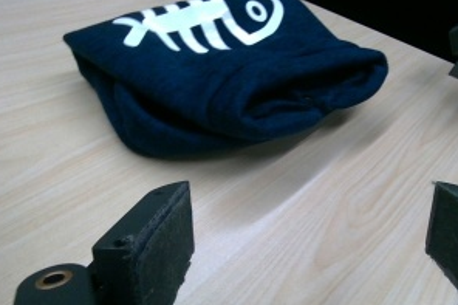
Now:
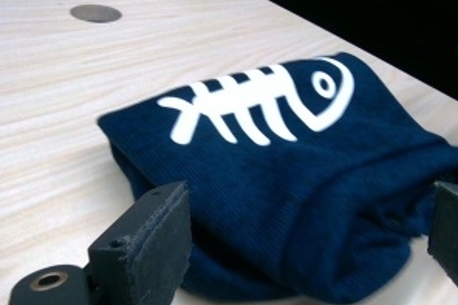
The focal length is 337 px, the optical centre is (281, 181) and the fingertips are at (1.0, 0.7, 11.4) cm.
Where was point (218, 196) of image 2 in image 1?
[161, 75]
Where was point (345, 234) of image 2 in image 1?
[255, 86]
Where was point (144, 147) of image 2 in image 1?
[101, 48]
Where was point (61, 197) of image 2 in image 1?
[39, 104]
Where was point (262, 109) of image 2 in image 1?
[202, 28]
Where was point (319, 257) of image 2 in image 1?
[232, 99]
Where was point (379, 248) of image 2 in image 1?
[291, 110]
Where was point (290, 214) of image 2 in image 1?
[215, 82]
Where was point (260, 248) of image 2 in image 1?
[192, 103]
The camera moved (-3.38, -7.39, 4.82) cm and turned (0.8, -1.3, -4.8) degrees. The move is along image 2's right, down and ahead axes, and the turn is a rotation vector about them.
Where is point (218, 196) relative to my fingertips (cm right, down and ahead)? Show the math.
Same point in image 1: (161, 75)
Lens distortion: small
Corrected for the turn = (161, 75) rotated by (-0.8, 1.3, 4.8) degrees = (179, 72)
Disparity in y = 72 - 196 = -124 px
Pixels from centre = 72 - 181 = -109 px
Depth = (focal length · move down - pixels from centre · move ahead) / disparity = (337 · (-7.39) - (-109) · 4.82) / (-124) = (-2490.43 - (-525.38)) / (-124) = -1965.05 / (-124) = 15.8 cm
Right of the camera = (x - centre x) · depth / focal length = (218 - 281) · 15.8 / 337 = -3.0 cm
Down from the camera = (y - centre y) · depth / focal length = (196 - 181) · 15.8 / 337 = 0.7 cm
Offset = (right, down, depth) - fingertips = (-3.0, 0.7, 15.8) - (1.0, 0.7, 11.4) = (-4.0, 0.0, 4.4) cm
If I closed now, would that point be between the fingertips? no
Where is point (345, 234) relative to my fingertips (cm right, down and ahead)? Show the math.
Same point in image 1: (255, 86)
Lens distortion: small
Corrected for the turn = (255, 86) rotated by (-0.8, 1.3, 4.8) degrees = (271, 90)
Disparity in y = 90 - 234 = -144 px
Pixels from centre = 90 - 181 = -91 px
Depth = (focal length · move down - pixels from centre · move ahead) / disparity = (337 · (-7.39) - (-91) · 4.82) / (-144) = (-2490.43 - (-438.62)) / (-144) = -2051.81 / (-144) = 14.2 cm
Right of the camera = (x - centre x) · depth / focal length = (345 - 281) · 14.2 / 337 = 2.7 cm
Down from the camera = (y - centre y) · depth / focal length = (234 - 181) · 14.2 / 337 = 2.2 cm
Offset = (right, down, depth) - fingertips = (2.7, 2.2, 14.2) - (1.0, 0.7, 11.4) = (1.7, 1.5, 2.8) cm
If I closed now, would that point be between the fingertips? no
